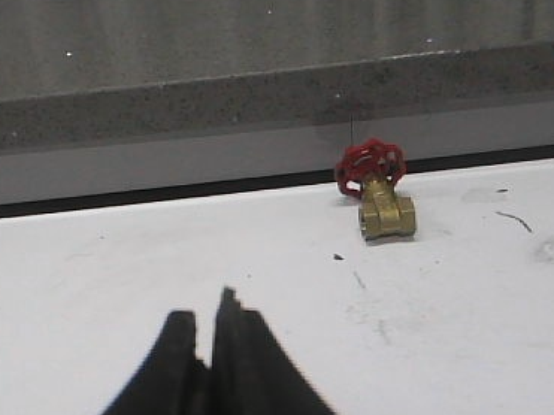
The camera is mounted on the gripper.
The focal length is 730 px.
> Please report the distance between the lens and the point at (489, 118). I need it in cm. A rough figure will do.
58
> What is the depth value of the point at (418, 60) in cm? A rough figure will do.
55
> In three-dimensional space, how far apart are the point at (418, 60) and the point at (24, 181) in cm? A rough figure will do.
32
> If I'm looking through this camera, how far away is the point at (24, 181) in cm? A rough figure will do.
57
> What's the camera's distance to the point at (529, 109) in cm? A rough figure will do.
58
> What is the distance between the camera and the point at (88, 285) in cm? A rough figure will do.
47
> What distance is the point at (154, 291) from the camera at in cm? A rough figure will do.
46
